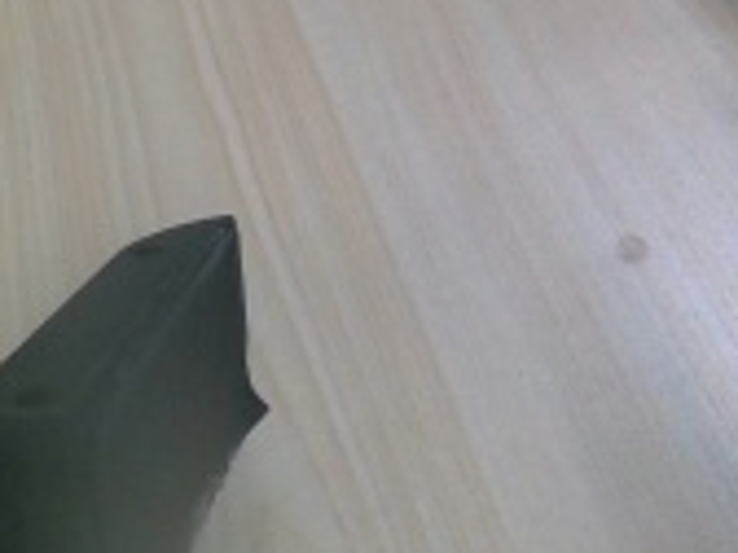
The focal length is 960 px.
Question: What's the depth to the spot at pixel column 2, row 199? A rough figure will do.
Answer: From the viewpoint of this photo, the spot at pixel column 2, row 199 is 24 cm away.

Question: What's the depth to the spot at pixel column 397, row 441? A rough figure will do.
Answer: From the viewpoint of this photo, the spot at pixel column 397, row 441 is 17 cm away.

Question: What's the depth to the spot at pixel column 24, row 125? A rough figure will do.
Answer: From the viewpoint of this photo, the spot at pixel column 24, row 125 is 25 cm away.

